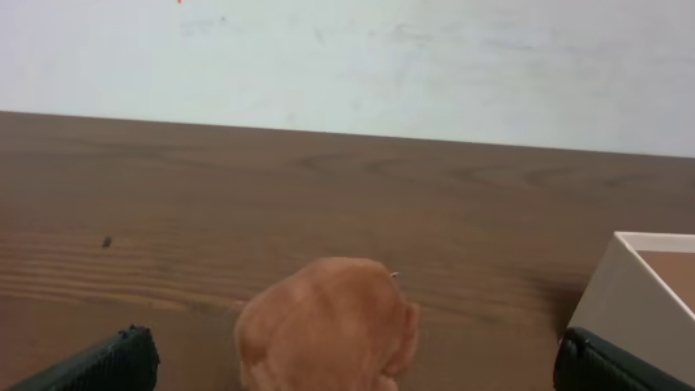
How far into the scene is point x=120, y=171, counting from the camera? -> Approx. 0.482 m
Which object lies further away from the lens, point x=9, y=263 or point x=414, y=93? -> Point x=414, y=93
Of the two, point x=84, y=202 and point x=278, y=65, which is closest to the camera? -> Point x=84, y=202
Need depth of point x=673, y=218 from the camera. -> Approx. 0.476 m
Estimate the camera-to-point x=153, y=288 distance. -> Approx. 0.331 m
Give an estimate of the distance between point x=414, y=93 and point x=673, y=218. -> Approx. 0.339 m
